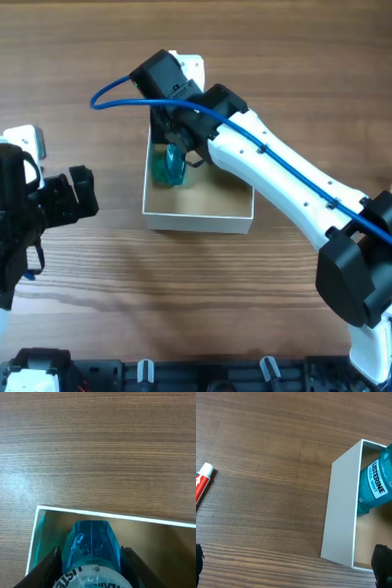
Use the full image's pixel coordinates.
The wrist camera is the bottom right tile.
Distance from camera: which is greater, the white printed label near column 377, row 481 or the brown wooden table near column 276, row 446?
My answer is the brown wooden table.
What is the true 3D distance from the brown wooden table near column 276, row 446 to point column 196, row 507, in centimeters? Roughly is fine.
Around 18 cm.
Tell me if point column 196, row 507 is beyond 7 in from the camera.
Yep.
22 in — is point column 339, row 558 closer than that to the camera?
Yep.
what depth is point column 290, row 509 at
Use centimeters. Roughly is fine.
Around 32 cm.
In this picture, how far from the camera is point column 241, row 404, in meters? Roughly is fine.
Close to 0.35 m.
